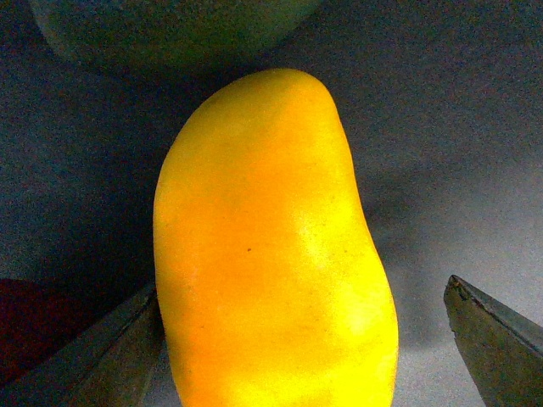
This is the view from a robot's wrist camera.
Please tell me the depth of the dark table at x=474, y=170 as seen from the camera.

12.1 cm

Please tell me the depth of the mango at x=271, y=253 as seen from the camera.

7.1 cm

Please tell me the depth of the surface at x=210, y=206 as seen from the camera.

7.4 cm

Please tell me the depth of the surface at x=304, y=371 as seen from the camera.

7.2 cm

